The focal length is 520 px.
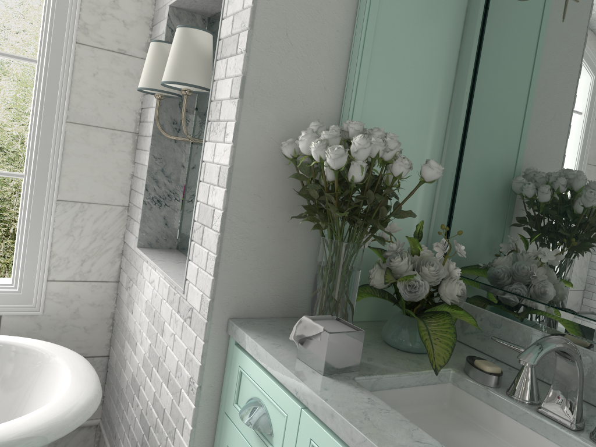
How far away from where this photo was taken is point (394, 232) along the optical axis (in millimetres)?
1625

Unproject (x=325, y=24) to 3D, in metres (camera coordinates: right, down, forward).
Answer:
(0.08, -0.56, 1.61)

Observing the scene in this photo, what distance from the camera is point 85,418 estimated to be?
66.4 inches

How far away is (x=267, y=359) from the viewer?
1346 millimetres

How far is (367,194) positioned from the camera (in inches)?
54.3

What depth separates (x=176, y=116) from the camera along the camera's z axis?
2351mm

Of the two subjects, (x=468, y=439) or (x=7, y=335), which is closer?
(x=468, y=439)

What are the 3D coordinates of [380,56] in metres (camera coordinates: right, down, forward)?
(0.27, -0.47, 1.67)

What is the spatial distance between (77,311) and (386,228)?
1.69m

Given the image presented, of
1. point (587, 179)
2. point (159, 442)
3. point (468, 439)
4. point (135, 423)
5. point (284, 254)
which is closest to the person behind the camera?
point (468, 439)

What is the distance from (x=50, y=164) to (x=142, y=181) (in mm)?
426

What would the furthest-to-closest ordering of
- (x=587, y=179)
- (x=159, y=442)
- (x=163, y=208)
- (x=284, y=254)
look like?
(x=163, y=208) → (x=159, y=442) → (x=284, y=254) → (x=587, y=179)

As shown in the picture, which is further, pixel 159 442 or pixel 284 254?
pixel 159 442

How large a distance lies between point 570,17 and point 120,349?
2.24 meters

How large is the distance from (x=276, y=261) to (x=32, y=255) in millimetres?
1380

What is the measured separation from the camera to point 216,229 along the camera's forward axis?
155 cm

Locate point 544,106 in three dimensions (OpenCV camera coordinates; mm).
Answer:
(735, -285, 1537)

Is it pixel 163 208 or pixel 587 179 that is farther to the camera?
pixel 163 208

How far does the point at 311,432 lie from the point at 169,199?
1480 mm

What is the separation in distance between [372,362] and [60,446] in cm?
197

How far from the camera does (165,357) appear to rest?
6.07 ft

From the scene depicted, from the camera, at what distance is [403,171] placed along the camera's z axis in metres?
1.34

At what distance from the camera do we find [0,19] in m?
6.49
